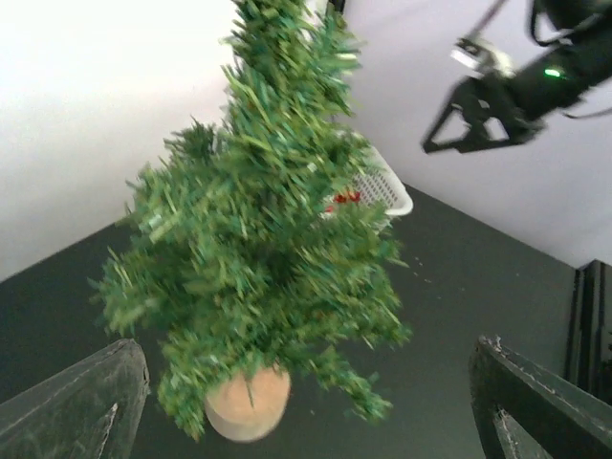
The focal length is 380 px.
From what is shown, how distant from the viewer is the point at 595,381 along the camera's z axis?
0.556 metres

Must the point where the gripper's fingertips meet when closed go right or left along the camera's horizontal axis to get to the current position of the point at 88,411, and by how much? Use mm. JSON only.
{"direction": "left", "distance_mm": 43}

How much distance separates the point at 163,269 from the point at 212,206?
71mm

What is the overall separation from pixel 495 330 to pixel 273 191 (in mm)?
527

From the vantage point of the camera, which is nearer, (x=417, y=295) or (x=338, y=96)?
(x=338, y=96)

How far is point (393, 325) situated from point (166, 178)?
21.1cm

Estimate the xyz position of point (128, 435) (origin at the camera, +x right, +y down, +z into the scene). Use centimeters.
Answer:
(-4.2, 4.8, 8.7)

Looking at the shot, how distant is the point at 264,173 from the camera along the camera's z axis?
21.3cm

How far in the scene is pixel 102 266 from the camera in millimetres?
553

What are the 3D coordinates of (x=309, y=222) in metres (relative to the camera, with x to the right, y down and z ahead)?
(0.001, -0.006, 0.240)

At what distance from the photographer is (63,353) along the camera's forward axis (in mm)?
451

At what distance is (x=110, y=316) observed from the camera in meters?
0.237

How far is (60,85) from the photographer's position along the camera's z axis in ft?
1.460

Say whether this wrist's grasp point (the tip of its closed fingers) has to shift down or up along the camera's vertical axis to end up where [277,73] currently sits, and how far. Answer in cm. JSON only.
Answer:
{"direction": "up", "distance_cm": 11.0}

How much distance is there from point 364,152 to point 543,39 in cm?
26.6

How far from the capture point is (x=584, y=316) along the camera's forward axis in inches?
26.25

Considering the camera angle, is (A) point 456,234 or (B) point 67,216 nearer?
(B) point 67,216

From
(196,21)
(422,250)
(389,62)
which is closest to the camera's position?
(196,21)

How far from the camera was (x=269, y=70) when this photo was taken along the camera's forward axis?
0.181 metres

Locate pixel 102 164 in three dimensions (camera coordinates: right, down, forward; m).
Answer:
(-0.301, -0.098, 0.547)

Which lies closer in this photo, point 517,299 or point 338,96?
point 338,96

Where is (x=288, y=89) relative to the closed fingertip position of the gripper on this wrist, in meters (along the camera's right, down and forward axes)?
(-0.010, -0.105, 0.094)

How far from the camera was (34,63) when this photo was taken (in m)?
0.411

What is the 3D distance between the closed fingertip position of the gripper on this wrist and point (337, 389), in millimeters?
421

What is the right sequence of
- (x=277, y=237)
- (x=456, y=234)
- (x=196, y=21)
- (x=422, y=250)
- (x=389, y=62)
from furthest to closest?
(x=389, y=62)
(x=456, y=234)
(x=422, y=250)
(x=196, y=21)
(x=277, y=237)

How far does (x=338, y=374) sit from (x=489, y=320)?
0.415 metres

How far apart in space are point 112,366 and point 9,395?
1.506 ft
